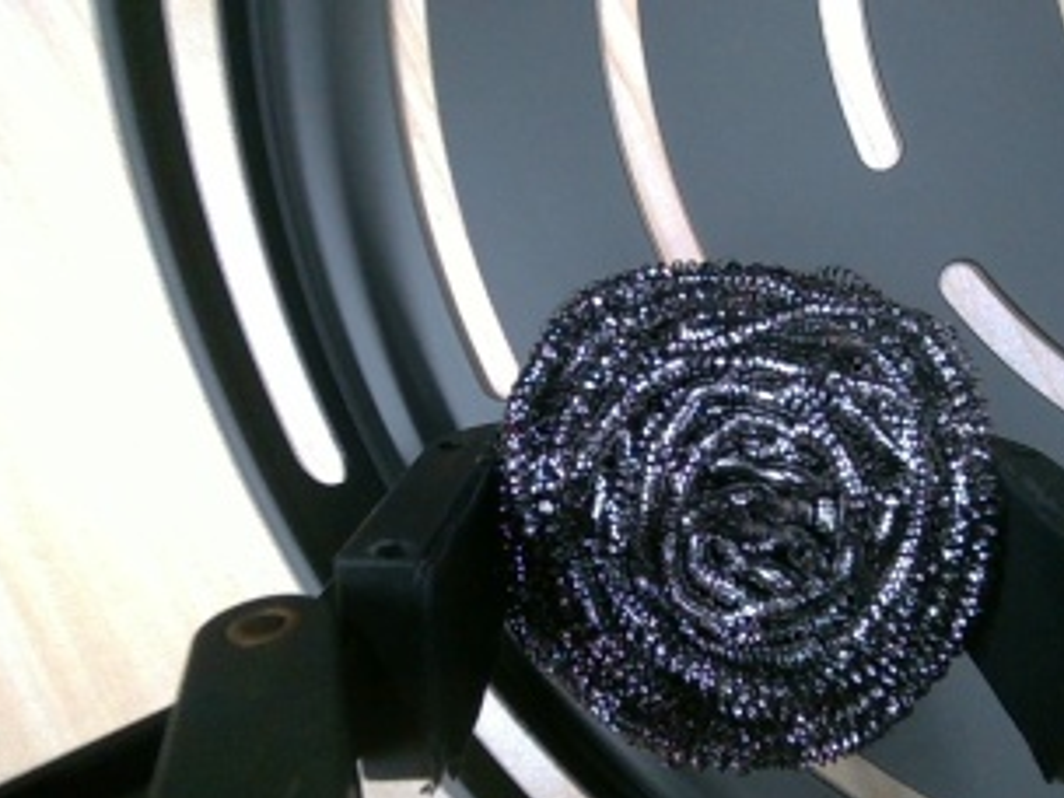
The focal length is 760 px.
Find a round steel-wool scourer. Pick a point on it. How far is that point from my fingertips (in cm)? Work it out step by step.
Where the fingertips would meet: at (710, 463), depth ≈ 11.2 cm
Round steel-wool scourer: at (750, 488), depth ≈ 7.9 cm
Ahead = object depth − fingertip depth = 7.9 − 11.2 = -3.3 cm
Right of the fingertips ≈ 0.2 cm
Down from the fingertips ≈ 0.1 cm
Distance = √(ahead² + right² + down²) = √((-3.3)² + 0.2² + 0.1²) = 3.3 cm
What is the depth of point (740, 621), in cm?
8.0
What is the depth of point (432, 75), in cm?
14.5
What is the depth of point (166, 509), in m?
0.16
